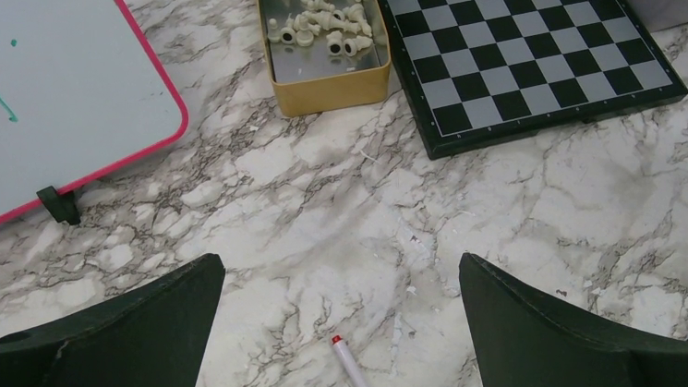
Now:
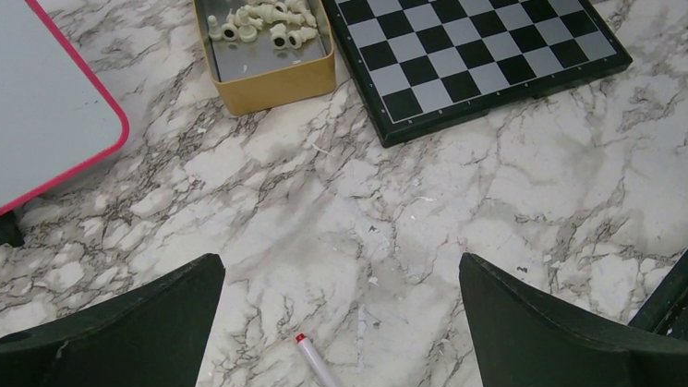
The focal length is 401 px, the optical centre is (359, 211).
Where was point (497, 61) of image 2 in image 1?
[549, 83]
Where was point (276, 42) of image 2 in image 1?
[332, 48]
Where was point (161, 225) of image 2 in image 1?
[208, 217]
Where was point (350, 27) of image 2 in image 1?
[405, 39]
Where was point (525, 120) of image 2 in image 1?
[573, 144]
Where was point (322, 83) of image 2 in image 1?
[374, 92]
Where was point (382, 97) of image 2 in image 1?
[433, 110]
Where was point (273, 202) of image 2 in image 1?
[318, 204]
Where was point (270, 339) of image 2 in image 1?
[306, 338]
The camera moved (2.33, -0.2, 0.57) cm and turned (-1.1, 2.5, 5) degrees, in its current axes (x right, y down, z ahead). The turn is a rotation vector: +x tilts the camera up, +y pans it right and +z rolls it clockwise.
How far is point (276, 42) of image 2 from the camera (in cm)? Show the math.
Match in image 1: (332, 48)
Lens distortion: small
Without the rotation = (332, 48) rotated by (1.1, -2.5, -5) degrees = (299, 42)
Shift in x = 299 − 276 = 23 px
Pixels from centre = 299 − 359 = -60 px
Depth = (focal length × move right − pixels from centre × move ahead) / shift = (401 × 2.33 − (-60) × 0.57) / 23 = (934.33 − (-34.2)) / 23 = 968.53 / 23 = 42.1 cm
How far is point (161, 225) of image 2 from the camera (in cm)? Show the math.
Match in image 1: (208, 217)
Lens distortion: small
Without the rotation = (208, 217) rotated by (1.1, -2.5, -5) degrees = (189, 223)
Shift in x = 189 − 161 = 28 px
Pixels from centre = 189 − 359 = -170 px
Depth = (focal length × move right − pixels from centre × move ahead) / shift = (401 × 2.33 − (-170) × 0.57) / 28 = (934.33 − (-96.9)) / 28 = 1031.23 / 28 = 36.8 cm
